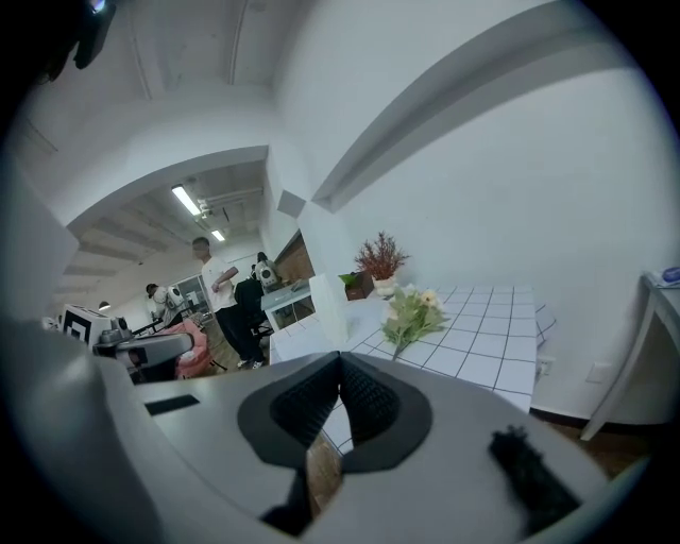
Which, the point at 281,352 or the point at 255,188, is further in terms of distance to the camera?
the point at 255,188

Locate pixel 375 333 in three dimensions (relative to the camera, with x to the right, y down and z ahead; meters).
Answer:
(0.100, 0.179, 0.443)

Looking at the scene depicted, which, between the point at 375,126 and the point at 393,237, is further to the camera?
the point at 393,237

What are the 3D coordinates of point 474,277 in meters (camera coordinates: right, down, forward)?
(0.529, 0.024, 0.529)

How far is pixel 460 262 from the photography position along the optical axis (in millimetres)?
564

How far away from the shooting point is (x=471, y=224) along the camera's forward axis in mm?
481

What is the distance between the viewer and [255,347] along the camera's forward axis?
1720mm

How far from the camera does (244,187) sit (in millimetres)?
2967

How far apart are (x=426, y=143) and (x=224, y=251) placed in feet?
20.436

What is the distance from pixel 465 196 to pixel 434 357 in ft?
1.812

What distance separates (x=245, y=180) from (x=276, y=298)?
2.689 metres

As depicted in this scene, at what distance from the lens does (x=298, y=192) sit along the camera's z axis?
1.147 metres

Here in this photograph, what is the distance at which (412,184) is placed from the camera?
0.621m

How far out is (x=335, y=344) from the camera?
0.443 metres

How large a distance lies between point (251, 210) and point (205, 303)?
406.9 centimetres

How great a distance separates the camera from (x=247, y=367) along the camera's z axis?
1750mm

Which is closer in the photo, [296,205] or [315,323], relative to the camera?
[315,323]

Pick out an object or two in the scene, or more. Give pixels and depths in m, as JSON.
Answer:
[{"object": "vase", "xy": [327, 305], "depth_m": 0.429}, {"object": "flowers", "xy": [410, 312], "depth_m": 0.339}]
